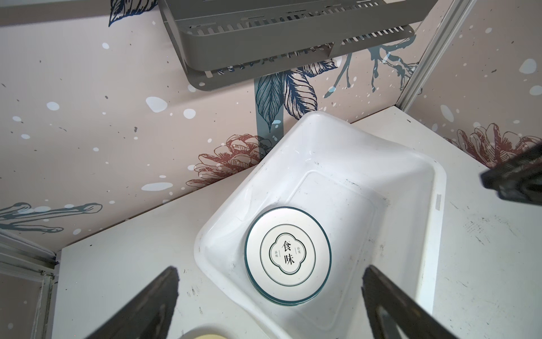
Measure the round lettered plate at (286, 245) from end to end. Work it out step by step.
Real size ≈ 18.2 cm
Endpoints: (244, 256), (330, 256)
Size in pixels = 330 − 244 = 86 px
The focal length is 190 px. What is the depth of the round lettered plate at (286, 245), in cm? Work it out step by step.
Depth = focal length × real size / size in pixels = 190 × 18.2 / 86 = 40.2 cm
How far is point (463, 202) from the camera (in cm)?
51.0
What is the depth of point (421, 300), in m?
0.250
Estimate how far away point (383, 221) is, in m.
0.468
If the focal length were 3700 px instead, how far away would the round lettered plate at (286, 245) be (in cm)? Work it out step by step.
Depth = focal length × real size / size in pixels = 3700 × 18.2 / 86 = 783.0 cm
